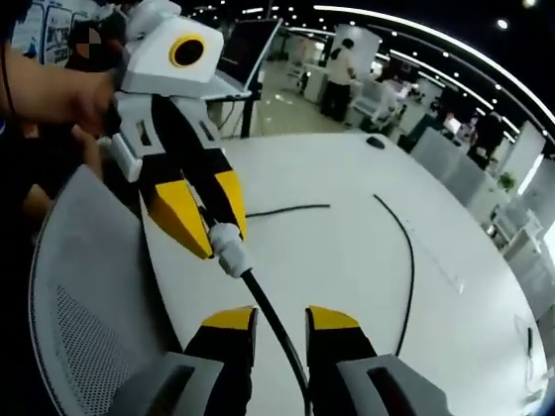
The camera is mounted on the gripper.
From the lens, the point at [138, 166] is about 11 cm away.
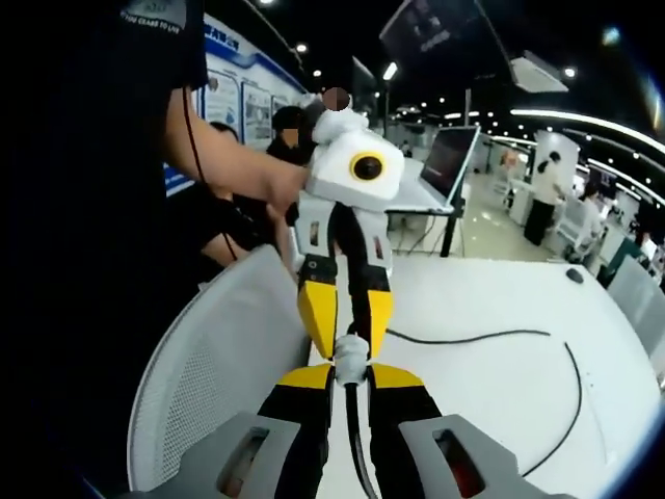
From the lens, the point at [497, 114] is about 347 cm away.
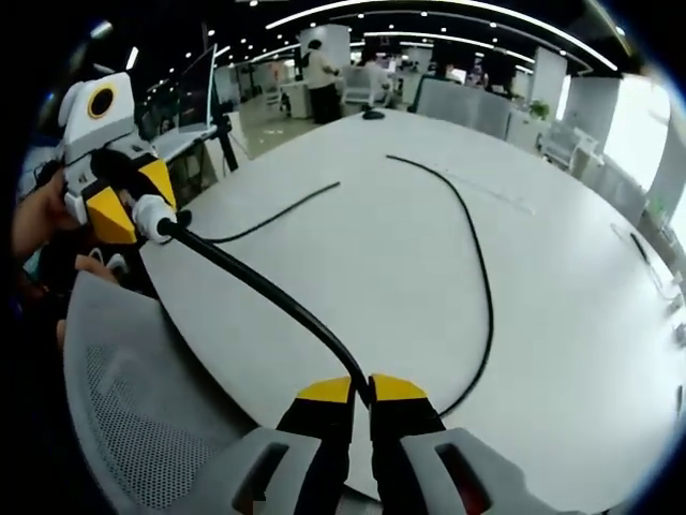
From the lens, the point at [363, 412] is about 19 cm away.
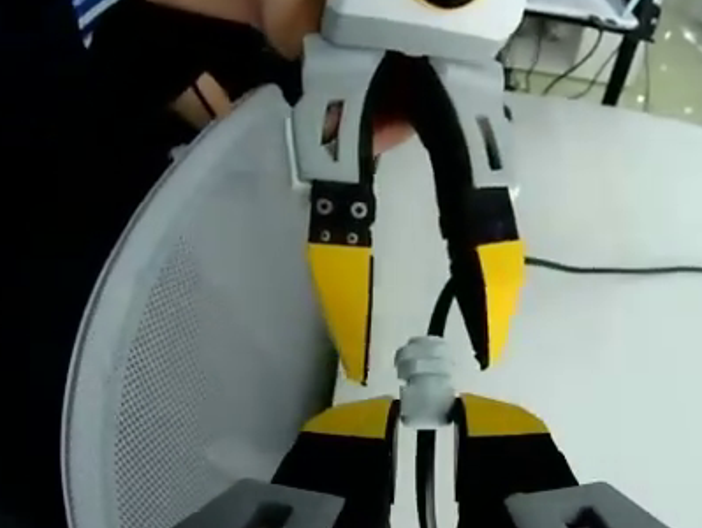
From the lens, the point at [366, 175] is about 13 cm away.
